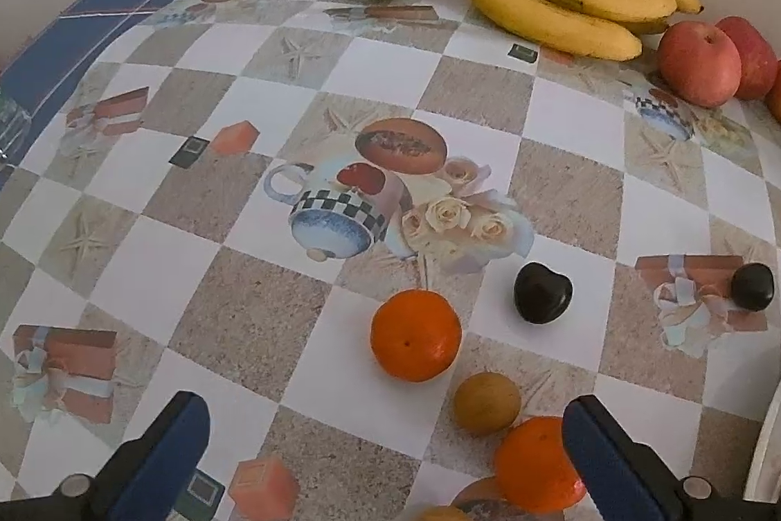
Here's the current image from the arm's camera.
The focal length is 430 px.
the orange seen at (415, 328)_width: 4 centimeters
the orange seen at (415, 328) depth estimate: 16 centimeters
3D dist the brown round fruit seen at (487, 400) to the orange seen at (415, 328): 4 centimeters
